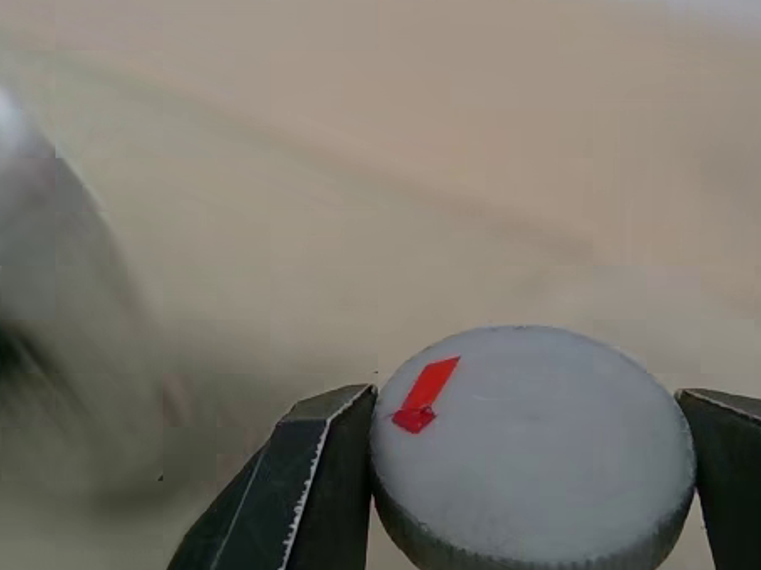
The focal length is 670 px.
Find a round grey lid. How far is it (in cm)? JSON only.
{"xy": [536, 454], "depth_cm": 8.8}
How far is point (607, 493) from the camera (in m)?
0.084
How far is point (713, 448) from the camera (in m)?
0.089
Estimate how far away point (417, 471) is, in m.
0.087
